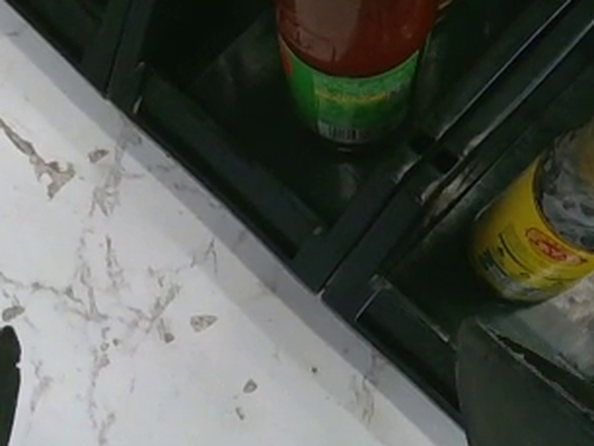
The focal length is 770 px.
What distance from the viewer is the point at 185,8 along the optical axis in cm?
29.6

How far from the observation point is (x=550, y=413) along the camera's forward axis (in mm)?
106

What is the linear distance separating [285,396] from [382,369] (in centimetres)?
4.1

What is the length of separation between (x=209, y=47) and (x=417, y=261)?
0.13m

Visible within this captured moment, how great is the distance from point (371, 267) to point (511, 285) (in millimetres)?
55

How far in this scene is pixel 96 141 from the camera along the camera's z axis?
0.34 metres

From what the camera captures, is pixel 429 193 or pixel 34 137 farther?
pixel 34 137

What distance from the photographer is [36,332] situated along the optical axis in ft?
1.06

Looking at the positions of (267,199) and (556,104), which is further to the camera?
(556,104)

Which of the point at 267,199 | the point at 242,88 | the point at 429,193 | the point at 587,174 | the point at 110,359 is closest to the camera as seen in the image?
the point at 587,174

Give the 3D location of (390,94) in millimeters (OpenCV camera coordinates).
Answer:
(32, -45, 273)

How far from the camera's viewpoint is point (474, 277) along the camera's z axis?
0.32m

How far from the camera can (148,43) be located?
0.29 m

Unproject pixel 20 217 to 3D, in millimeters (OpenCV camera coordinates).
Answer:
(-125, -3, 337)

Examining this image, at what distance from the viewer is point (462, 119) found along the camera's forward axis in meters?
0.25

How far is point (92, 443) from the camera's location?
312mm

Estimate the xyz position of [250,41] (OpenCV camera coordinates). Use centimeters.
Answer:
(-2.1, -8.1, 34.5)

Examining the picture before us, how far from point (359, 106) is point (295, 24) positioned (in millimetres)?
49

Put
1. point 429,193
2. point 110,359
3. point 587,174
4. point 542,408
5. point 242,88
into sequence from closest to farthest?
1. point 542,408
2. point 587,174
3. point 429,193
4. point 110,359
5. point 242,88

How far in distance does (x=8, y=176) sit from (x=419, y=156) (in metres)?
0.19

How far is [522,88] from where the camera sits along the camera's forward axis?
25.1 cm

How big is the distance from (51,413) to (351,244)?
15.1 cm

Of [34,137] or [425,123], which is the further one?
[34,137]
